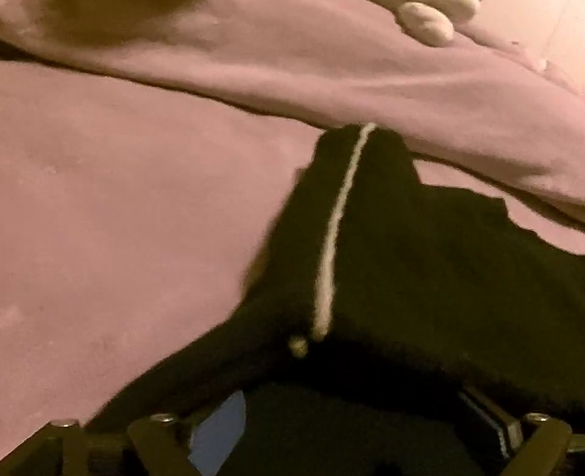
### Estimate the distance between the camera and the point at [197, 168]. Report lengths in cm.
33.0 centimetres

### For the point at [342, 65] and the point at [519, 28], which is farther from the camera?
The point at [519, 28]

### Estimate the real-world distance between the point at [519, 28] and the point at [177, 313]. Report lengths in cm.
203.6 centimetres

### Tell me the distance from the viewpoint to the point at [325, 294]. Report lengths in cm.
19.1 centimetres

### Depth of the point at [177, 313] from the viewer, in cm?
20.9 centimetres

